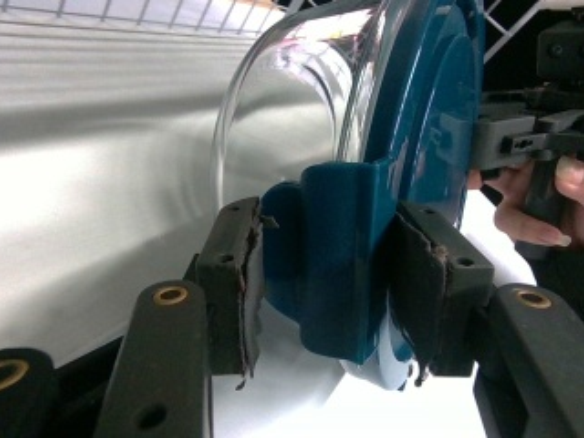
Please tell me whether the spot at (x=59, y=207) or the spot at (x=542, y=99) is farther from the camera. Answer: the spot at (x=542, y=99)
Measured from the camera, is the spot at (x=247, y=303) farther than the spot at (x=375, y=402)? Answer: nope
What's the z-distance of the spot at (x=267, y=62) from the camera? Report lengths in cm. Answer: approximately 14.8 centimetres
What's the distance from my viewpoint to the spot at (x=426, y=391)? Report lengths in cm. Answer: approximately 21.5 centimetres
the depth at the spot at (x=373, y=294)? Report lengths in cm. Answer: approximately 9.9 centimetres
